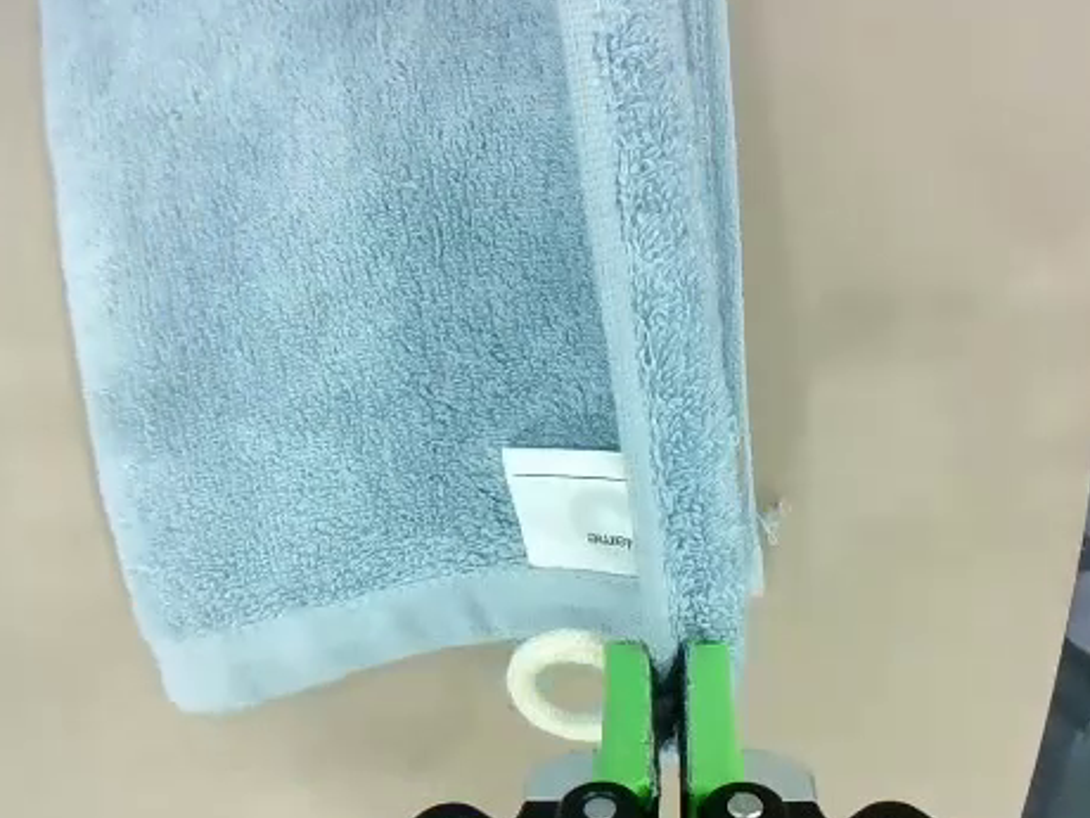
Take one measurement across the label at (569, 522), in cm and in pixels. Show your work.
Physical size: about 2.9 cm
Edge pixels: (569, 449), (569, 570)
Size in the image = 570 - 449 = 121 px
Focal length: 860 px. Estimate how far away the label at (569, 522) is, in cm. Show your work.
Distance from the camera = focal length * physical size / size in the image = 860 * 2.9 / 121 = 20.6 cm
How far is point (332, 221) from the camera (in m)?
0.17
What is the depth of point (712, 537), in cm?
14.2
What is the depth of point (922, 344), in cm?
19.9
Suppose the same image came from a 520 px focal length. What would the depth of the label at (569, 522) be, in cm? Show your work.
Distance from the camera = focal length * physical size / size in the image = 520 * 2.9 / 121 = 12.5 cm
